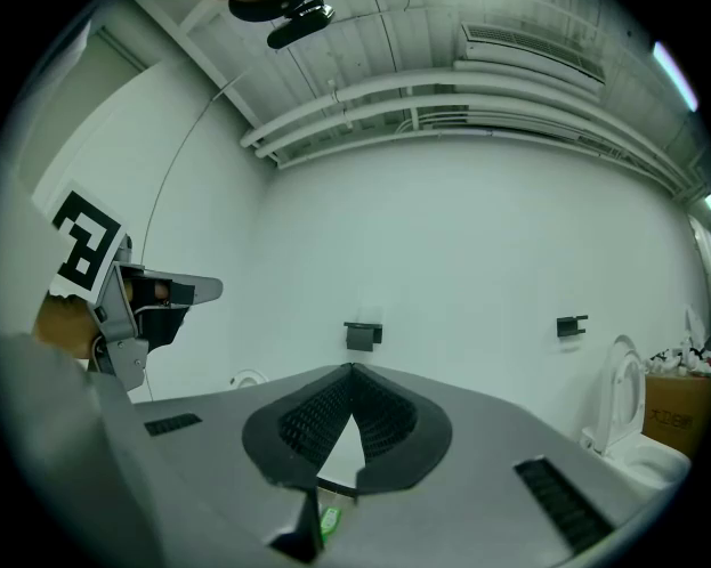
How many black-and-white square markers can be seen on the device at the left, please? There is one black-and-white square marker on the device.
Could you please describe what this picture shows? This is a fisheye view over a grey gripper in a white-walled room, with a toilet and a cardboard box on the right, black fixtures on the wall, another gripper device with a black-and-white marker on the left, and pipes along the ceiling.
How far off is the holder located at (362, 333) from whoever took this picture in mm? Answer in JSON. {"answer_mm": 786}
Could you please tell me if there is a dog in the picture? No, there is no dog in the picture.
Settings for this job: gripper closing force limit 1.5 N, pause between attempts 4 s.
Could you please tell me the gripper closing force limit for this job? The gripper closing force limit is 1.5 N.
